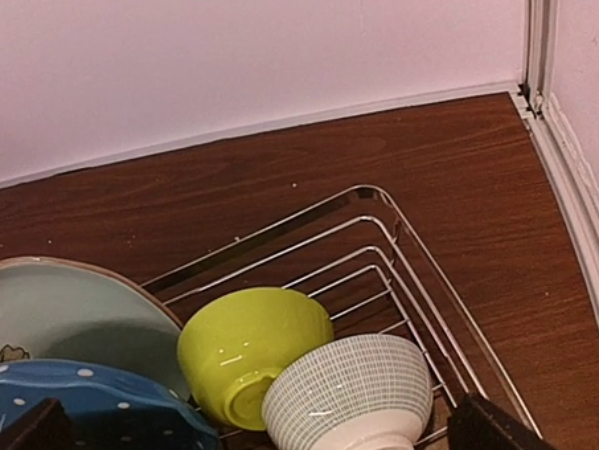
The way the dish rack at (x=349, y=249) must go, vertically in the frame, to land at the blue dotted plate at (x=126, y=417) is down.
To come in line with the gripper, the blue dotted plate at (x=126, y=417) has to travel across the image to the right.
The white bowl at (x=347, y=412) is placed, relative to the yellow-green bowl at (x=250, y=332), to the right in this shot.
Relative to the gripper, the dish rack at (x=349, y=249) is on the right.
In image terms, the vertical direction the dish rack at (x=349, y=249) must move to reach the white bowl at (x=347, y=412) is down.
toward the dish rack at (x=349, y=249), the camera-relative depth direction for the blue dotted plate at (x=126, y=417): farther
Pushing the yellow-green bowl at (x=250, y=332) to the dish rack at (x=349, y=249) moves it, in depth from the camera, farther
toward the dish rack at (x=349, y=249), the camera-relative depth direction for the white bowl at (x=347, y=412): farther
